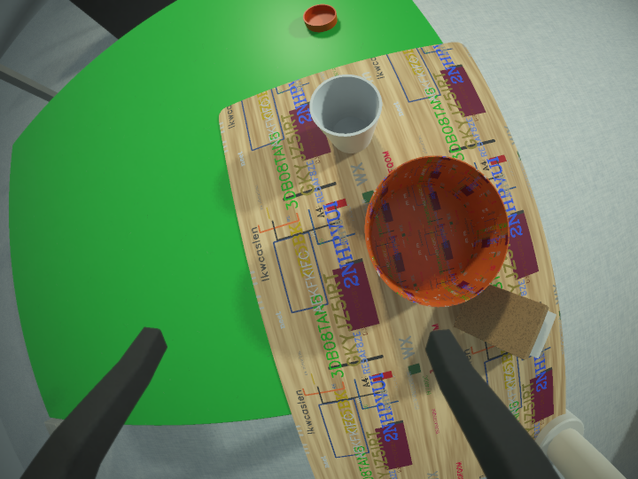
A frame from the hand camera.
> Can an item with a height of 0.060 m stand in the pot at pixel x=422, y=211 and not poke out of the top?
yes
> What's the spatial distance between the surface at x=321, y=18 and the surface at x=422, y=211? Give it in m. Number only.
0.347
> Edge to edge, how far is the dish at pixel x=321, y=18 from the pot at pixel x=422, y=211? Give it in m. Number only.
0.278
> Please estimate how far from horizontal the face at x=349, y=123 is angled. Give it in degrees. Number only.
0
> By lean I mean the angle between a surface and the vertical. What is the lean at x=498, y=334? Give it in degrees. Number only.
48
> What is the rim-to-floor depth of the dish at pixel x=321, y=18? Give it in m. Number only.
0.013
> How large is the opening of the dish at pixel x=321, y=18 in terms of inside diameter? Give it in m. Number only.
0.049
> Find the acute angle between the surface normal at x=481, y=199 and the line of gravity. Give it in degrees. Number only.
88
